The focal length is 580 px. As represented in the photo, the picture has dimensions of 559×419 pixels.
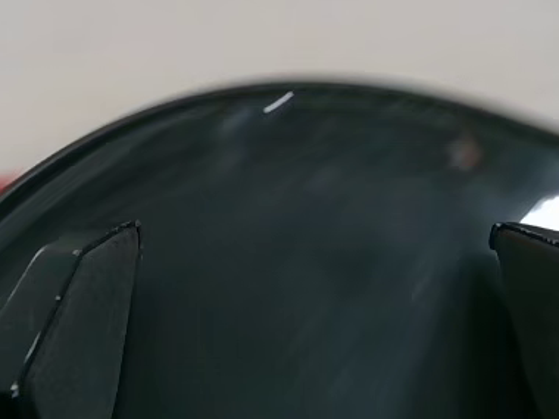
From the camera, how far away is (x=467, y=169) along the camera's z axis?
0.406ft

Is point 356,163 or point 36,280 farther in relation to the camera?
point 356,163

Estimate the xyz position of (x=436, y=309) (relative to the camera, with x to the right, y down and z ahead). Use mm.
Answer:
(28, 18, 107)

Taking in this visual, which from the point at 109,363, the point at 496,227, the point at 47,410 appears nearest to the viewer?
the point at 47,410

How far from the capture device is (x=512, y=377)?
96 mm

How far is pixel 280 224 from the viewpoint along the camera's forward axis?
11.7 cm

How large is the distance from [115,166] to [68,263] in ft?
0.153

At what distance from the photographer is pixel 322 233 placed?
0.384ft

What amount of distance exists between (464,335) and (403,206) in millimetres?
30

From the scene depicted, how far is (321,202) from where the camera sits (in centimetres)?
12.1

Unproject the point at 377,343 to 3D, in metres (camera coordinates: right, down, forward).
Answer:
(0.017, 0.024, 0.104)

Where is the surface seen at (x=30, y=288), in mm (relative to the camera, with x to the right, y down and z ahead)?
(-30, 10, 69)

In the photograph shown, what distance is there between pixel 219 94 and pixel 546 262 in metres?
0.075

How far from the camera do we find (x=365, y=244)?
0.116 metres

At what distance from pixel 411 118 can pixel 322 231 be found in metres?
0.034

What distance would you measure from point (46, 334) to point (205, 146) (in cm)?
6.4

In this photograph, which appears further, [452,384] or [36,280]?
[452,384]

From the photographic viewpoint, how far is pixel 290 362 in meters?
0.102

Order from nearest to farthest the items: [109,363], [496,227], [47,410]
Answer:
[47,410] < [109,363] < [496,227]

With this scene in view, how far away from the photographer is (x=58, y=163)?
4.76 inches

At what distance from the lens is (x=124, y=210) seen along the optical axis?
11.5 centimetres

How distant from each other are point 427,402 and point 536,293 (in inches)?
0.98

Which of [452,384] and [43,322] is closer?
[43,322]
